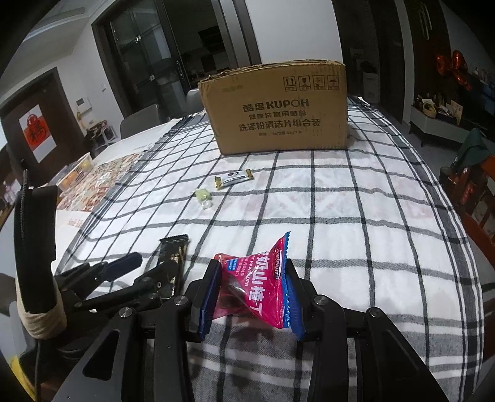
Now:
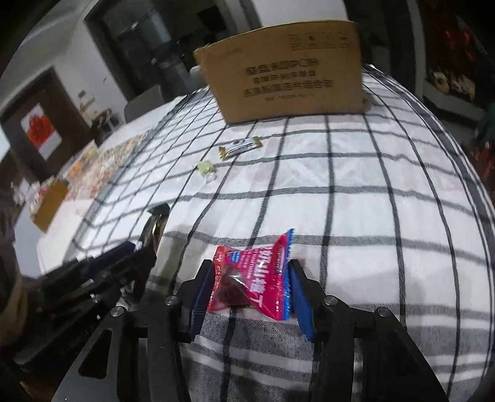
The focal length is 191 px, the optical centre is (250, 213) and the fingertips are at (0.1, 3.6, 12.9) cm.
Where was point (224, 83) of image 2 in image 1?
[223, 116]
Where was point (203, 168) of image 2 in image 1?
[201, 195]
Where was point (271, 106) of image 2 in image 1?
[263, 141]
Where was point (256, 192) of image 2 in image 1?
[248, 221]
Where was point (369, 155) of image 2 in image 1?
[347, 189]
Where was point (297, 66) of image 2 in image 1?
[289, 106]
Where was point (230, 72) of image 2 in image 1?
[228, 106]
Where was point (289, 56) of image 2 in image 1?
[283, 96]
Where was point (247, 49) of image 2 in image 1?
[246, 87]
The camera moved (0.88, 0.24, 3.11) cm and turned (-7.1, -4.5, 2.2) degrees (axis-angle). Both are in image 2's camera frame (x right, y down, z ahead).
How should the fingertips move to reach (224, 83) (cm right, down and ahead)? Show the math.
In image 1: (223, 116)
Lens distortion: too large to triangulate
Depth by eye ~ 23.9 cm
Right of the camera ~ -3.9 cm
Down from the camera ~ -19.8 cm
Offset = (right, down, depth) - fingertips = (-3.9, -19.8, 23.9) - (0.1, 3.6, 12.9) = (-4.0, -23.4, 11.0) cm
Between the fingers? no
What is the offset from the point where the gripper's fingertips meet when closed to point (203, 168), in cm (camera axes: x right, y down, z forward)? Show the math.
In image 1: (201, 195)
Lens distortion: small
Without the rotation = (201, 195) rotated by (7.1, 4.5, -2.2) degrees = (215, 173)
Disparity in x = 215 - 203 = 12 px
Pixels from centre = 215 - 250 = -35 px
Depth = (focal length * move right - pixels from centre * move ahead) / disparity = (191 * 0.88 - (-35) * 3.11) / 12 = (168.08 - (-108.85)) / 12 = 276.93 / 12 = 23.1 cm
Right of the camera ~ -5.9 cm
Down from the camera ~ -5.6 cm
Offset = (right, down, depth) - fingertips = (-5.9, -5.6, 23.1) - (0.1, 3.6, 12.9) = (-6.0, -9.2, 10.2) cm
Between the fingers? no
